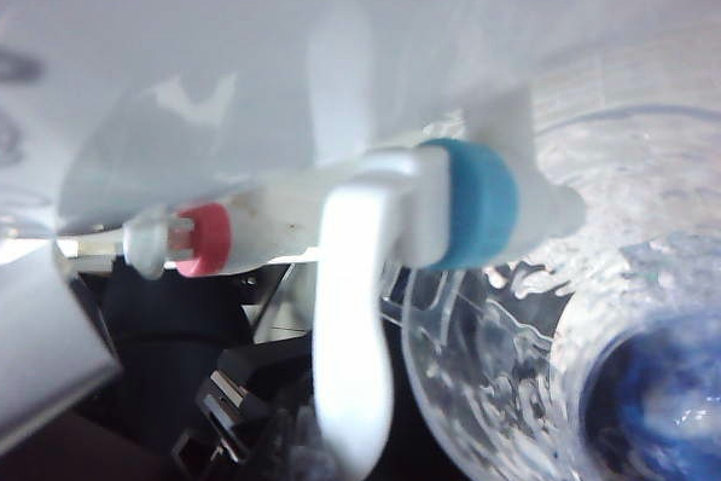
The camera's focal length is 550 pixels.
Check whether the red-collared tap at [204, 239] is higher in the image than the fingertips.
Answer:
yes
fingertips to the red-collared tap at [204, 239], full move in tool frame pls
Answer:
left: 3.7 cm / down: 2.2 cm / forward: 8.3 cm
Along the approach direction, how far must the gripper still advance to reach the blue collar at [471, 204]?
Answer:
1.9 cm
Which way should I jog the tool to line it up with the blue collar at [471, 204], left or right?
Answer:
right
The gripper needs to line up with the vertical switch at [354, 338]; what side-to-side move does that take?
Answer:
right: 1.1 cm
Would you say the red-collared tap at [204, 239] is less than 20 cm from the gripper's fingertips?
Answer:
yes
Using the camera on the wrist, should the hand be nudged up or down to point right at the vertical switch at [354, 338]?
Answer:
up
